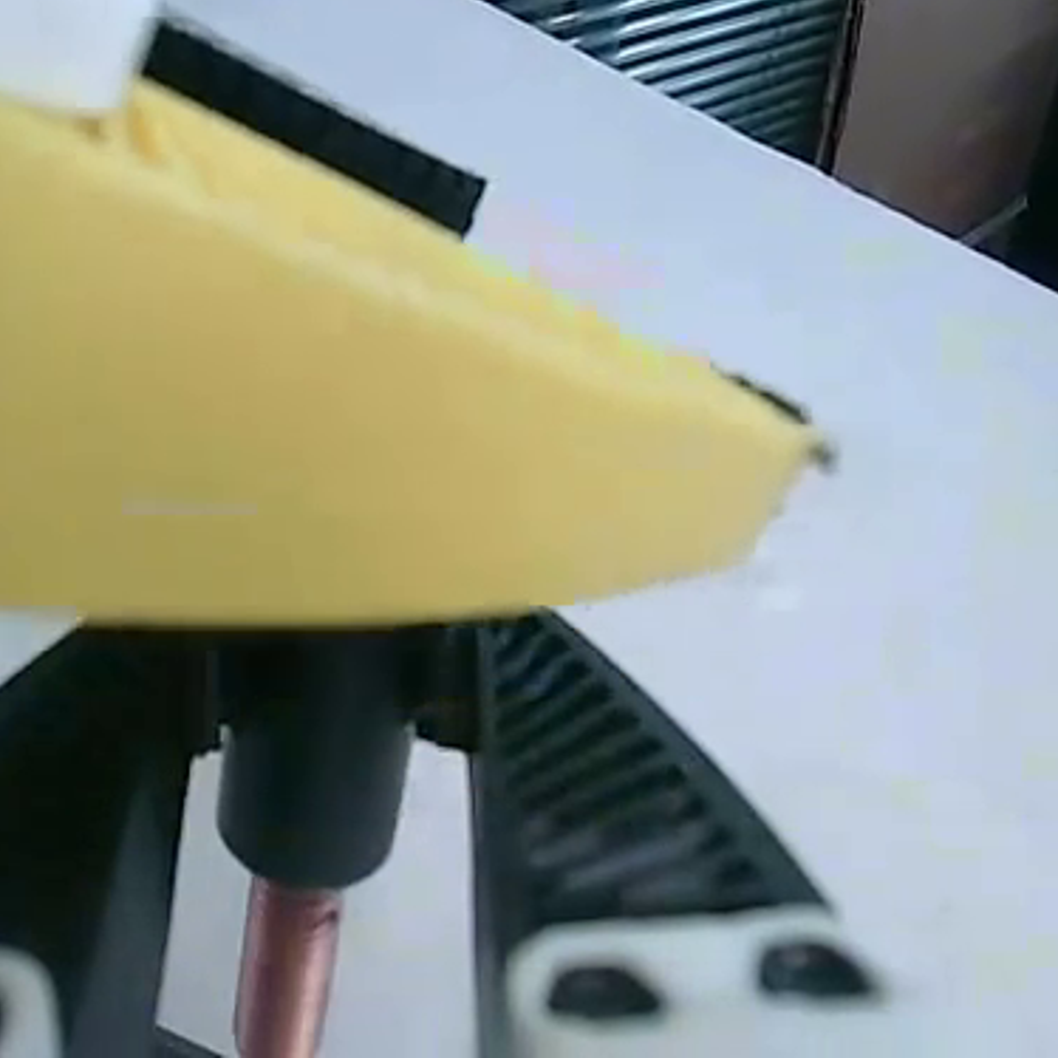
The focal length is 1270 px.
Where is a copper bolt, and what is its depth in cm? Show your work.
Location: (284, 977)
Opposite edges: (242, 966), (332, 977)
Apparent span = sqrt((332 - 242)**2 + (977 - 966)**2) = 91 px
Actual span ~ 1.0 cm
Distance from the camera = focal length * actual span / apparent span = 1270 * 1.0 / 91 = 14.0 cm
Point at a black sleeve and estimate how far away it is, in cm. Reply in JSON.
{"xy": [315, 787], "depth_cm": 12.4}
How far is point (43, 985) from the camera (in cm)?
7.5
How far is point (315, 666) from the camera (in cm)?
11.8
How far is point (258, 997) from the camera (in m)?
0.145
